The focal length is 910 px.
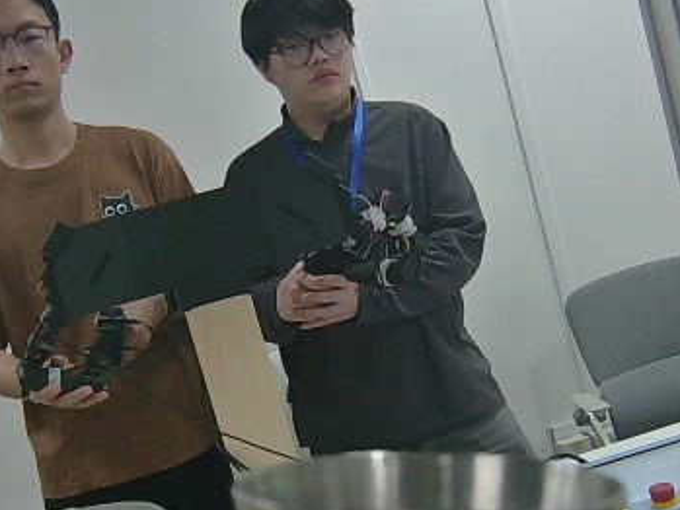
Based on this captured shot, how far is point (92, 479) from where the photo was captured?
1619mm

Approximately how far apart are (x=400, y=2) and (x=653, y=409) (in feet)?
4.29

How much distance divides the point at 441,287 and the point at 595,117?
1328 millimetres

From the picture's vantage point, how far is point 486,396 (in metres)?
1.65

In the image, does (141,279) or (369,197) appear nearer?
(141,279)

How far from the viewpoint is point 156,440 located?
1635mm

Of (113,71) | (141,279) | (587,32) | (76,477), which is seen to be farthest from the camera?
(587,32)

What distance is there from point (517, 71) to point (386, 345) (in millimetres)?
1327

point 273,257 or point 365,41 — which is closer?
point 273,257

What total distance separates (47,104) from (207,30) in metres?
0.97

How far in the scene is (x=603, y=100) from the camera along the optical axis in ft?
8.87

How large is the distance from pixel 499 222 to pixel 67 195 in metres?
1.37

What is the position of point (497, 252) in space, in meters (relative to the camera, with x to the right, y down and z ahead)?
(0.459, -0.008, 2.643)

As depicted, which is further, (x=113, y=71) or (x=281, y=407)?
(x=113, y=71)

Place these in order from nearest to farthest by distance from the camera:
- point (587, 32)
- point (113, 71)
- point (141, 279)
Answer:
point (141, 279) → point (113, 71) → point (587, 32)

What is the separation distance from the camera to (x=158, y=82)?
2.52 meters

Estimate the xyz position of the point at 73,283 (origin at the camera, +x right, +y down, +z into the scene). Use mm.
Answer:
(-360, 38, 1222)

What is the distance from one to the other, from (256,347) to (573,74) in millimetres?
1764

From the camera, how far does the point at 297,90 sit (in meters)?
1.65

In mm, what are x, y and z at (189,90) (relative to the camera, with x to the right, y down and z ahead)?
(-412, -451, 2530)

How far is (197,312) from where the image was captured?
1246 millimetres

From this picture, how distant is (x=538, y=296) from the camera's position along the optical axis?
8.727 feet

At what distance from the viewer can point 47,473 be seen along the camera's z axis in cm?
163.9
